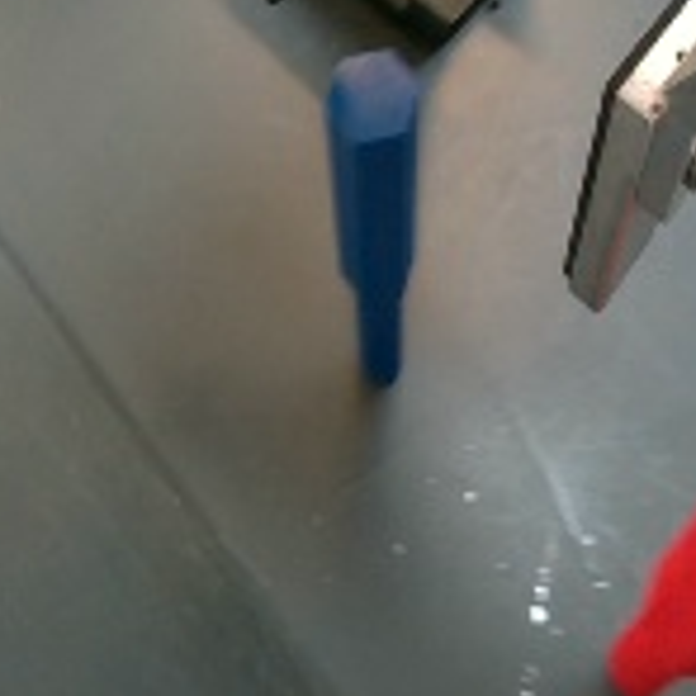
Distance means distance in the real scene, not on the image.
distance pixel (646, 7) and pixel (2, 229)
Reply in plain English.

Between pixel (646, 7) and pixel (2, 229), the distance is 10.8 in.

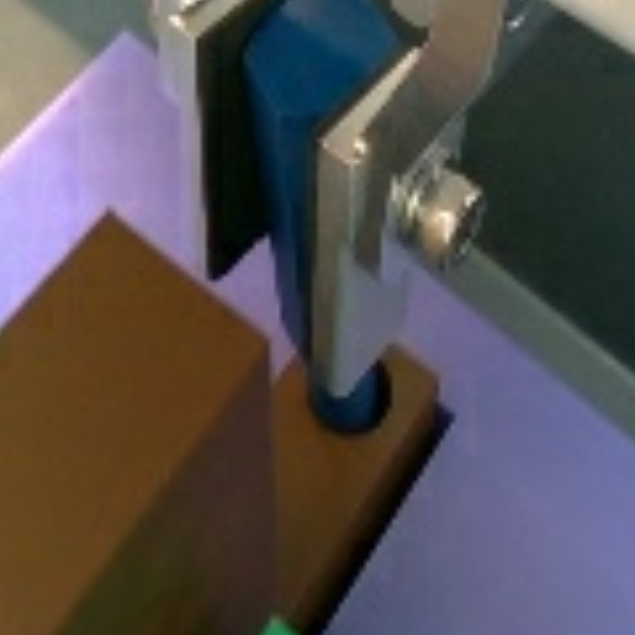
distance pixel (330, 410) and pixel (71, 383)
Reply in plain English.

Between pixel (330, 410) and pixel (71, 383), the distance is 3.5 in.

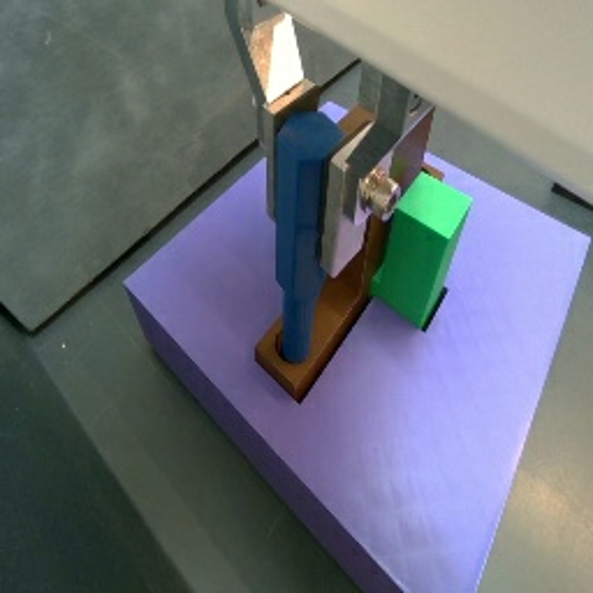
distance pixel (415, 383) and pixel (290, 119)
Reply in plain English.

Between pixel (415, 383) and pixel (290, 119), the distance is 5.1 in.

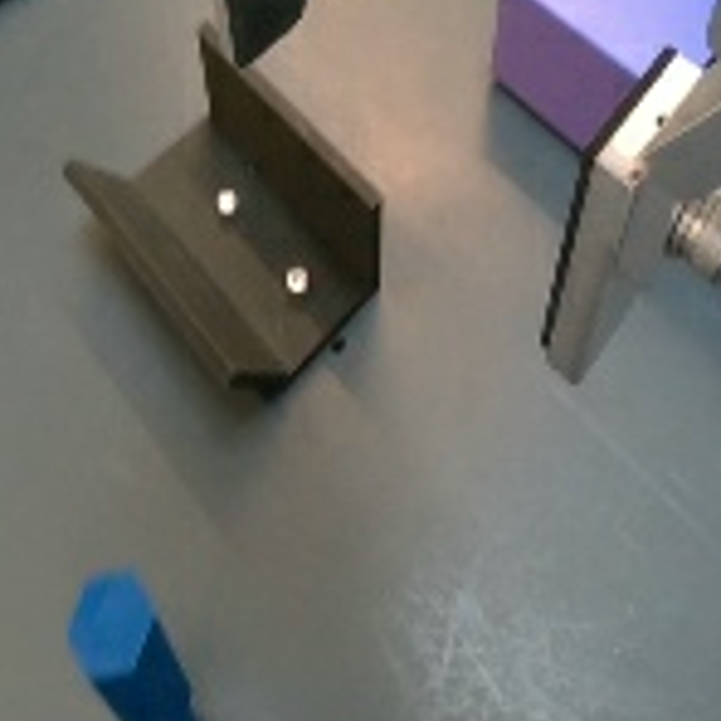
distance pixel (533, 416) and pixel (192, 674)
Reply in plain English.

Between pixel (533, 416) and pixel (192, 674), the distance is 6.4 in.

